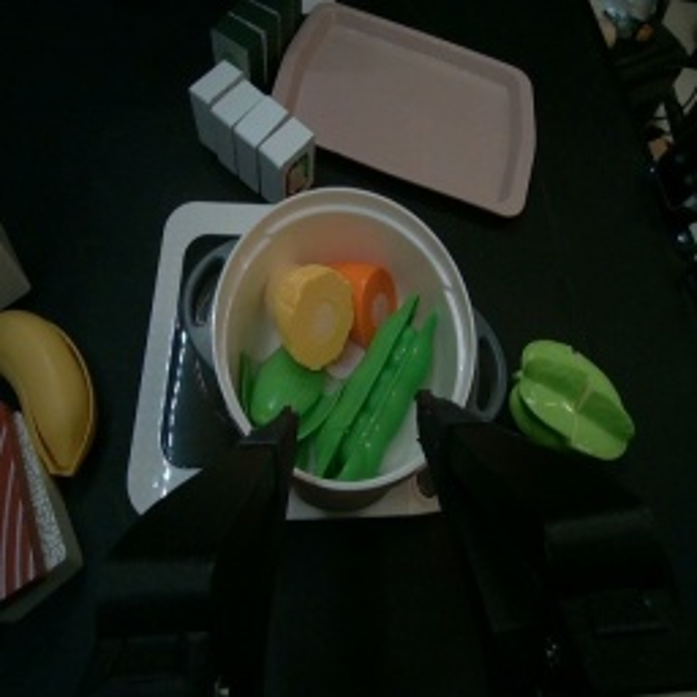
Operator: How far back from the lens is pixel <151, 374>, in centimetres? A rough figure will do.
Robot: ~24 centimetres
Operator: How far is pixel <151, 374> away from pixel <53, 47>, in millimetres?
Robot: ~304 millimetres
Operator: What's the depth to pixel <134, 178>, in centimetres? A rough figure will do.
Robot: ~34 centimetres
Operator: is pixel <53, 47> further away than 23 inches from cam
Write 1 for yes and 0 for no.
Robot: 0
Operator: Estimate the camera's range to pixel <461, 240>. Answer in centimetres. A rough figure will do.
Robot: ~35 centimetres
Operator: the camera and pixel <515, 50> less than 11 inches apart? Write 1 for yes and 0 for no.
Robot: 0
